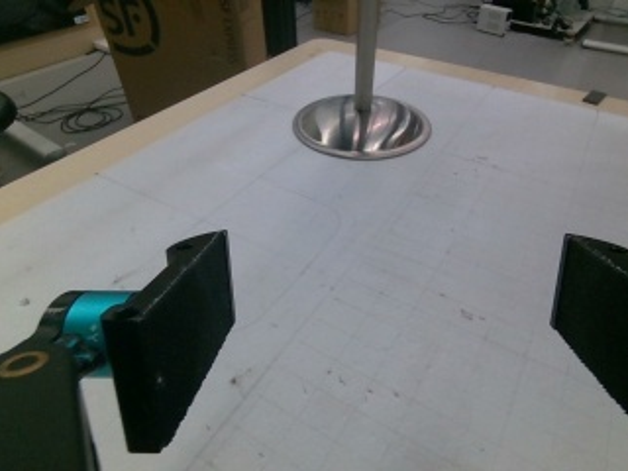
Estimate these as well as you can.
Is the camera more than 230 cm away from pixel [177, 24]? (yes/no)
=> no
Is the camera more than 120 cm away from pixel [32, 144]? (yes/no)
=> yes
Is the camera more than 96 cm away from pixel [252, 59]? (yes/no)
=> yes
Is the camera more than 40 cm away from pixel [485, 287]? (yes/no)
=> no
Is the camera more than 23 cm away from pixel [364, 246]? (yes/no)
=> yes
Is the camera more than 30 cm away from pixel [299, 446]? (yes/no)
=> no
